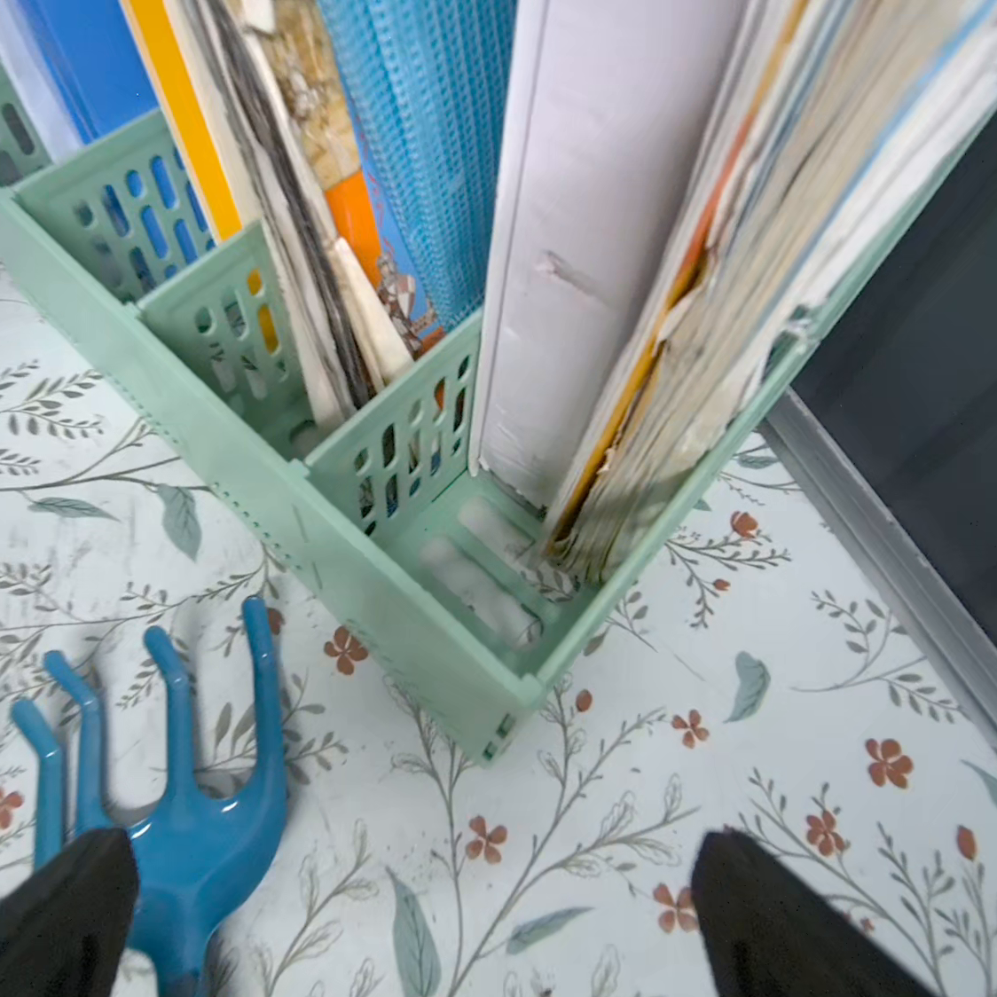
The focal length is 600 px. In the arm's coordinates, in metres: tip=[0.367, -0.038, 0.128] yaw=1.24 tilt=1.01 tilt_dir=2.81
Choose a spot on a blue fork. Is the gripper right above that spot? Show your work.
Blue fork: pixel (207, 844)
Where the gripper would land: (425, 892)
Error right in the picture ≈ -0.072 m
Error up in the picture ≈ 0.011 m
Picture right, in the arm's axes = (cos(yaw), sin(yaw)) = (cos(1.24), sin(1.24)) = (0.325, 0.946)
Picture up, in the arm's axes = (-sin(yaw), cos(yaw)) = (-0.946, 0.325)
Move = error right · picture right + error up · picture up = -0.072 · (0.325, 0.946) + 0.011 · (-0.946, 0.325) = (-0.034, -0.065) m
New position = tip + move = (0.367, -0.038) + (-0.034, -0.065) = (0.333, -0.103) m
Distance to move = √((-0.034)² + (-0.065)²) = 0.073 m
Lined up (within 0.02 m)? 0.073 ≥ 0.02, so no
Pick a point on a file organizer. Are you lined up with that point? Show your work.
File organizer: pixel (183, 326)
Where the gripper would land: (425, 892)
Error right in the picture ≈ -0.087 m
Error up in the picture ≈ 0.157 m
Picture right, in the arm's axes = (cos(yaw), sin(yaw)) = (cos(1.24), sin(1.24)) = (0.325, 0.946)
Picture up, in the arm's axes = (-sin(yaw), cos(yaw)) = (-0.946, 0.325)
Move = error right · picture right + error up · picture up = -0.087 · (0.325, 0.946) + 0.157 · (-0.946, 0.325) = (-0.177, -0.031) m
New position = tip + move = (0.367, -0.038) + (-0.177, -0.031) = (0.190, -0.069) m
Distance to move = √((-0.177)² + (-0.031)²) = 0.180 m
Lined up (within 0.02 m)? 0.180 ≥ 0.02, so no
